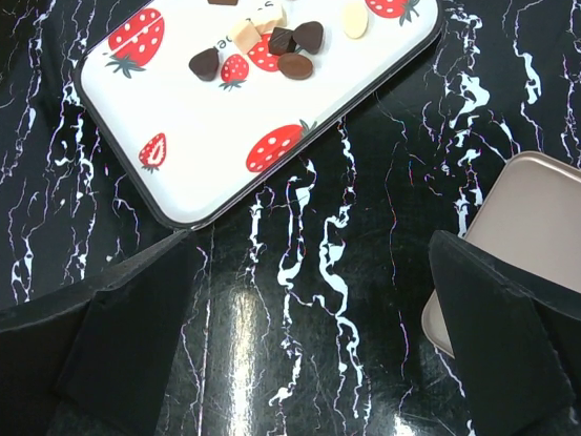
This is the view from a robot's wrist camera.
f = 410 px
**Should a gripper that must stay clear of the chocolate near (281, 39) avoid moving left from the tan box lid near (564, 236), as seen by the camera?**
Yes

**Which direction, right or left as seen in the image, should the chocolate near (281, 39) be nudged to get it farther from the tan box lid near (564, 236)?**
Left

